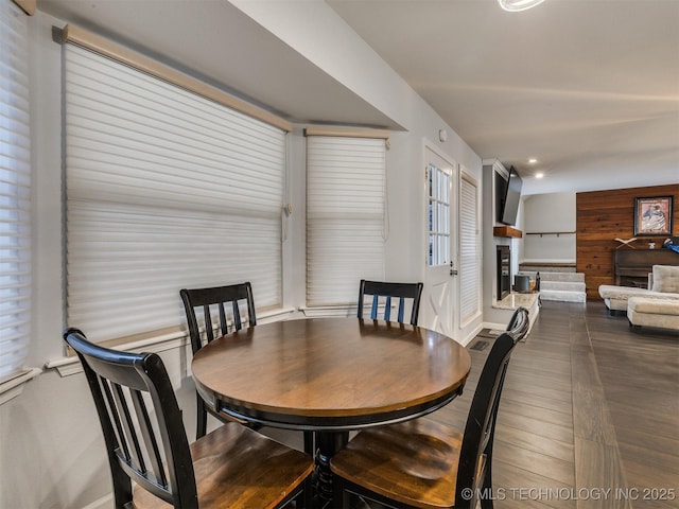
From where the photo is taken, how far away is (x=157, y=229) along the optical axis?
1661 mm

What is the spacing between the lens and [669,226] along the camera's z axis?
22.6 feet

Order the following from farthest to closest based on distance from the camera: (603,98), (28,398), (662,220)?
(662,220) > (603,98) > (28,398)

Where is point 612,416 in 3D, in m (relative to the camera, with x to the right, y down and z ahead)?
(1.92, 1.14, 2.30)

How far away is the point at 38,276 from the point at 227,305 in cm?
91

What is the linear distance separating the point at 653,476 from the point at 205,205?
2.80m

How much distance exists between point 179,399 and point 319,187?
1.66 meters

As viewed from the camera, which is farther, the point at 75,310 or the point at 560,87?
the point at 560,87

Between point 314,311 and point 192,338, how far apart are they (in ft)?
3.33

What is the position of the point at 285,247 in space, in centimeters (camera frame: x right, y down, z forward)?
(-40, -5, 244)

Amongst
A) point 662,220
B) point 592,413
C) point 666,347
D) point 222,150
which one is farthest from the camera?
point 662,220

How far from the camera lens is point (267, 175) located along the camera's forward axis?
2.30 meters

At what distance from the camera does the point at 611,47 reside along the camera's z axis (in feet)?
7.07

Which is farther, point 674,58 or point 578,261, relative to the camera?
point 578,261

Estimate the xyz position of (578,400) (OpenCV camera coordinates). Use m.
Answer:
(1.86, 1.13, 2.54)

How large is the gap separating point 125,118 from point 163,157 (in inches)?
9.0

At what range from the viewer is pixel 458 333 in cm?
380

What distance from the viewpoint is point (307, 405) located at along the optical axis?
2.95ft

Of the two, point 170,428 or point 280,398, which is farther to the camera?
point 280,398

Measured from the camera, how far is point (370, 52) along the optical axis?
2.17 meters

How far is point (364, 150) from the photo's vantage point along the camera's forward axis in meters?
2.61

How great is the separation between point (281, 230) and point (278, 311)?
0.59m

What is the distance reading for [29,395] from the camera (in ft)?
4.00
